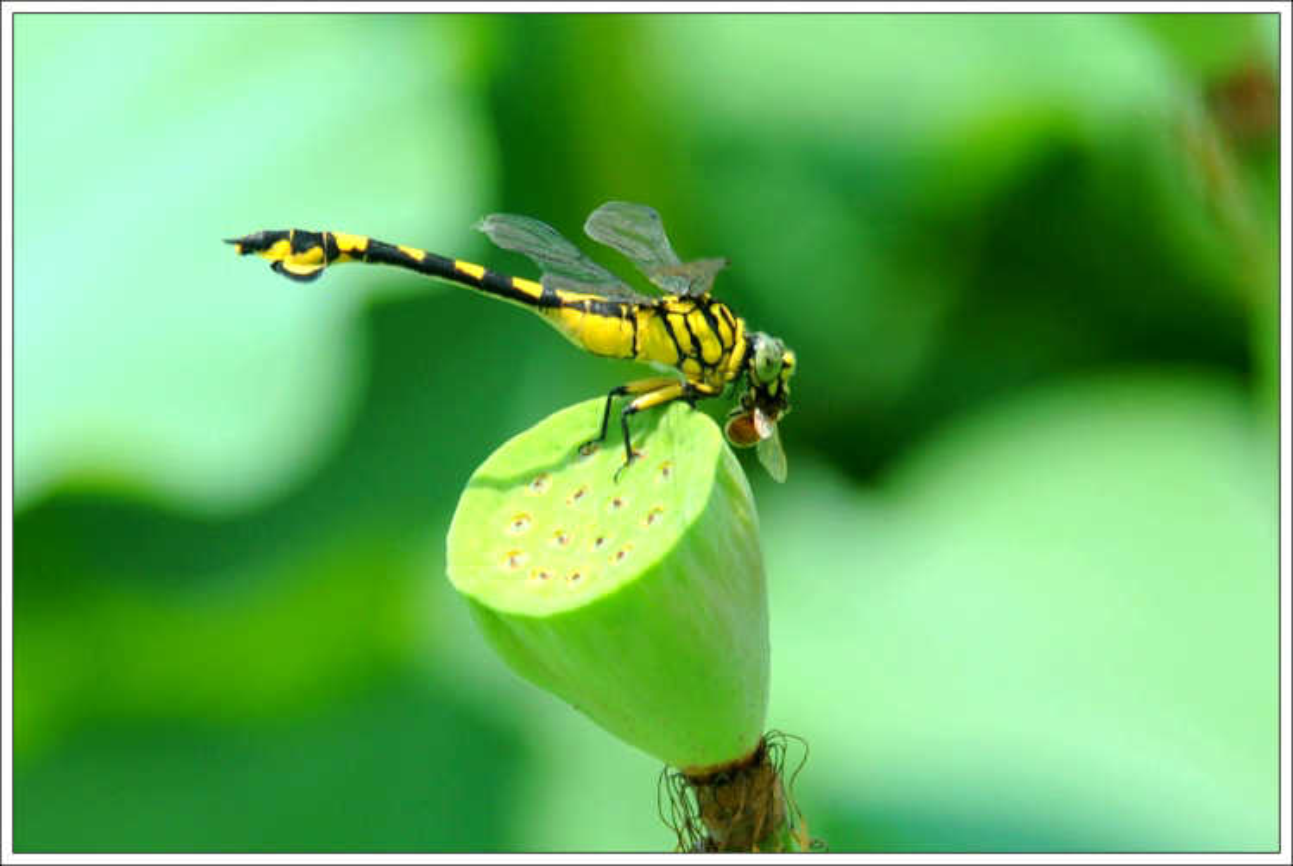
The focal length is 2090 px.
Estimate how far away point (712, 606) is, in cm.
23.6
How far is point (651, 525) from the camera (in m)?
0.24
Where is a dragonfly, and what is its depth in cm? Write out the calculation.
Position in the image: (599, 311)
Endpoints: (232, 238), (791, 373)
Span in the image = sqrt((791 - 232)^2 + (373 - 238)^2) = 575 px
Physical span ≈ 7.4 cm
Depth = focal length * physical span / span in the image = 2090 * 7.4 / 575 = 26.9 cm
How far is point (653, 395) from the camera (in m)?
0.26
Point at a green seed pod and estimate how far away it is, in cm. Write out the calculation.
Position in the image: (624, 578)
Endpoints: (520, 433), (748, 754)
Span in the image = sqrt((748 - 520)^2 + (754 - 433)^2) = 394 px
Physical span ≈ 4.5 cm
Depth = focal length * physical span / span in the image = 2090 * 4.5 / 394 = 23.9 cm
